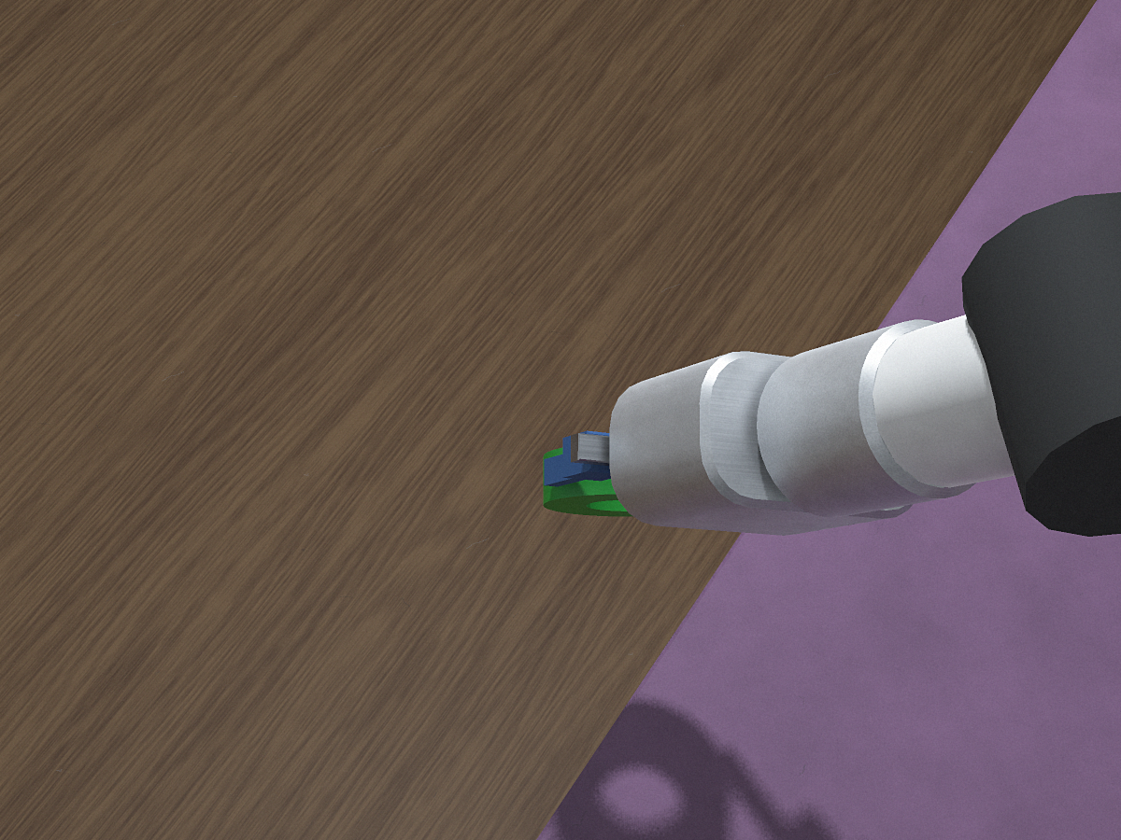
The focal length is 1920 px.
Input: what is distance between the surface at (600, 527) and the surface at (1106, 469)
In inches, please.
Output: 52.7 inches
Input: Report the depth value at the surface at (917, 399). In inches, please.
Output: 21.7 inches
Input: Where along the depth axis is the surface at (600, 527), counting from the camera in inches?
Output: 72.0 inches
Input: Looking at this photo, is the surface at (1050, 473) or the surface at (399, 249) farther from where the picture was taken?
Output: the surface at (399, 249)
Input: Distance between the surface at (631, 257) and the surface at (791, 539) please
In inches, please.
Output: 46.7 inches
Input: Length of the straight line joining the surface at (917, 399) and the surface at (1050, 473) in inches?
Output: 2.5 inches
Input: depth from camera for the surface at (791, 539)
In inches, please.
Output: 33.6 inches
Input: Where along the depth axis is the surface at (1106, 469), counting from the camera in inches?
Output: 19.6 inches
